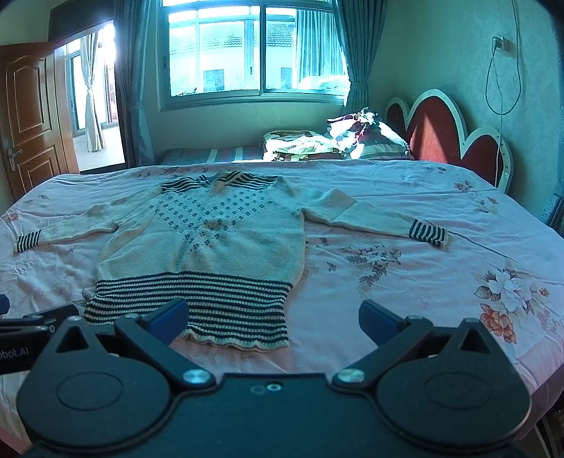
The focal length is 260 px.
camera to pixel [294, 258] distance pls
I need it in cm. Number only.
42.3
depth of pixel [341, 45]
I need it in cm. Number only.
173.0
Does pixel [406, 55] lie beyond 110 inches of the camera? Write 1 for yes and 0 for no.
0
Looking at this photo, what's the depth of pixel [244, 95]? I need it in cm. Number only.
198.4
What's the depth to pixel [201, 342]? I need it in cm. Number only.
28.9
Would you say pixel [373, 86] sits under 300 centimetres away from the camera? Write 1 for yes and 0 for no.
1
